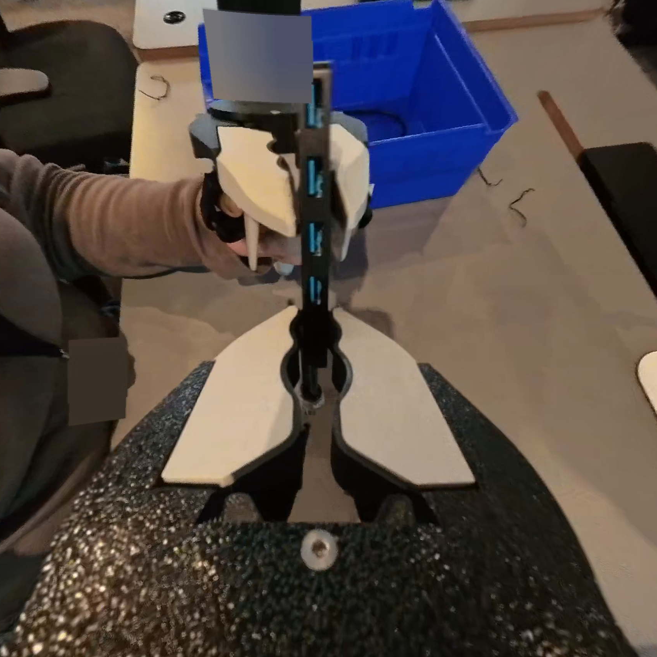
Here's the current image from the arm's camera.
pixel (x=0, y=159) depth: 26.9 centimeters
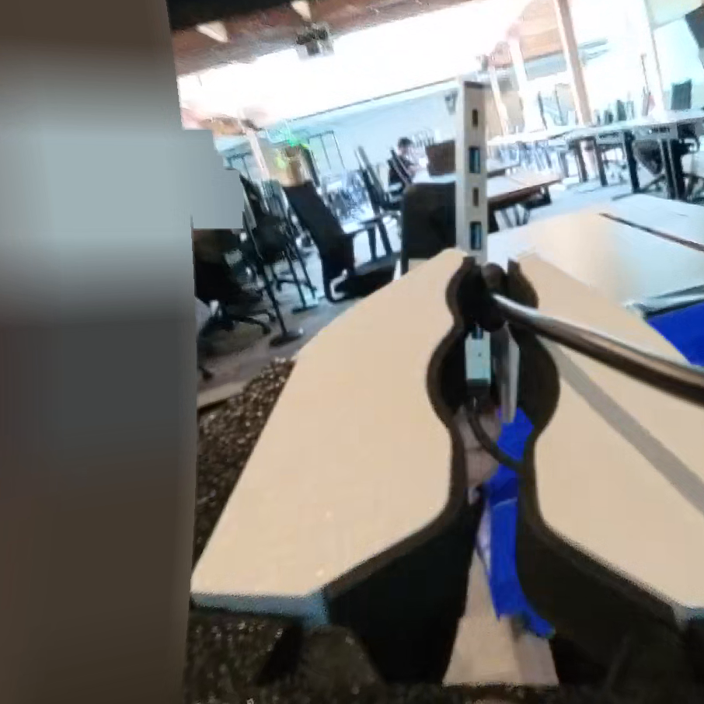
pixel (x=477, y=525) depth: 41.8 centimeters
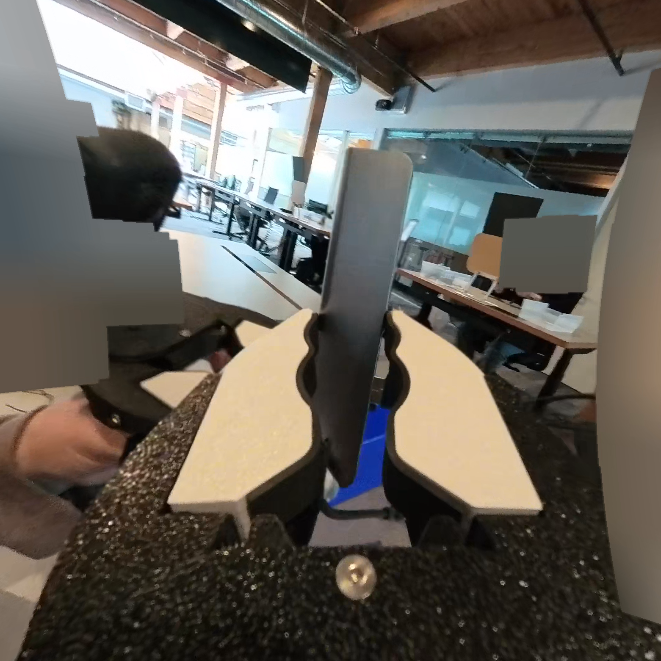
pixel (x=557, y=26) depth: 347.2 centimeters
